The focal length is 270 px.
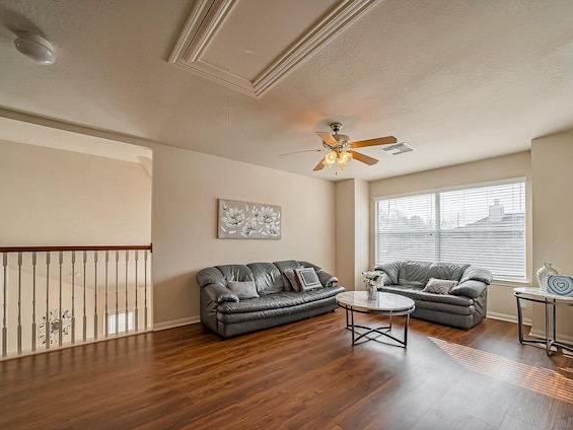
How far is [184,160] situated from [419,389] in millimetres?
4085

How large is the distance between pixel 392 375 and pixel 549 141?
3.66 m

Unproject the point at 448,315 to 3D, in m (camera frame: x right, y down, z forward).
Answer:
(2.35, 1.46, 3.87)

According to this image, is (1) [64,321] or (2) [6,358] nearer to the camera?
(2) [6,358]

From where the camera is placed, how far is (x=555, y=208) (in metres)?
3.47

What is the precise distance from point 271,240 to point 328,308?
1.64 metres

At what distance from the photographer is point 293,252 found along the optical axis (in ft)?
18.5

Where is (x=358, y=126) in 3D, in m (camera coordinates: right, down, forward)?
(0.87, -1.07, 3.25)

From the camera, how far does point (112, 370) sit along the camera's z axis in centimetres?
264

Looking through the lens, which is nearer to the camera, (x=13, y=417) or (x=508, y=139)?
(x=13, y=417)

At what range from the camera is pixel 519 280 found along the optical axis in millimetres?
4200

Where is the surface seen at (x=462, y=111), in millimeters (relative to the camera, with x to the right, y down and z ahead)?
(1893, -1114, 2871)

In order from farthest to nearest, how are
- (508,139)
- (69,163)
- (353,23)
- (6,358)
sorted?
(69,163) → (508,139) → (6,358) → (353,23)

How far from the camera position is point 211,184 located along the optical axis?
4502 millimetres

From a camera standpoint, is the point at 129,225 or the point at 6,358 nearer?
the point at 6,358

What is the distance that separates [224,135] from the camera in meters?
3.66

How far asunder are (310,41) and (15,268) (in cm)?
585

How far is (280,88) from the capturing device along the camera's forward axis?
2.47 metres

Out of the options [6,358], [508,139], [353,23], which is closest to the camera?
[353,23]

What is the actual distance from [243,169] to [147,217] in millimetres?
2244

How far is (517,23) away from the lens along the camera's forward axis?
5.59 feet

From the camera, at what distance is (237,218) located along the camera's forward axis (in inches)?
187

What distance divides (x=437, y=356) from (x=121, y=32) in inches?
161
